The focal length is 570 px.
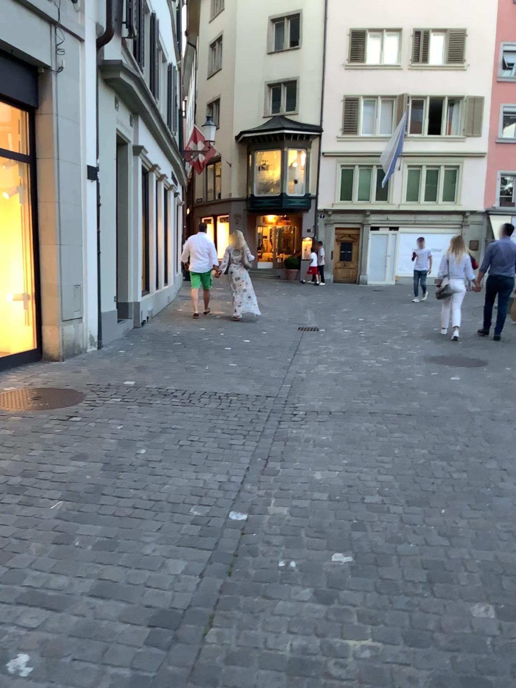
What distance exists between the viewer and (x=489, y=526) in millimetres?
2748

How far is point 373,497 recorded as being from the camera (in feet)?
10.2

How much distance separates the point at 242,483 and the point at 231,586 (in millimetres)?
1017

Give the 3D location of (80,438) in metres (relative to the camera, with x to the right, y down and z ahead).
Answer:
(-1.21, 0.70, 3.91)

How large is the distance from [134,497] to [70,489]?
371 mm

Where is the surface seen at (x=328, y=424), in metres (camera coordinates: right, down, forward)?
(0.54, 0.67, 4.35)

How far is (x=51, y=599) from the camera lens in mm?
2160

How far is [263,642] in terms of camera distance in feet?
6.40

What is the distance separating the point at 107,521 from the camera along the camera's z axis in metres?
2.76

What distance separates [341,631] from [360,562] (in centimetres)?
47

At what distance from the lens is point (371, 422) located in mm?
4418

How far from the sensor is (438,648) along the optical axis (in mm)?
1924

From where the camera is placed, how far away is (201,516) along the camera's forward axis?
2881 millimetres

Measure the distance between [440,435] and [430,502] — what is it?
1.19 metres

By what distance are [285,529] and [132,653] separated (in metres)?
1.03

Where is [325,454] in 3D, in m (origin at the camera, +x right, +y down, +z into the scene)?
(0.45, 0.78, 3.75)

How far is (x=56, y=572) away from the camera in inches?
91.7
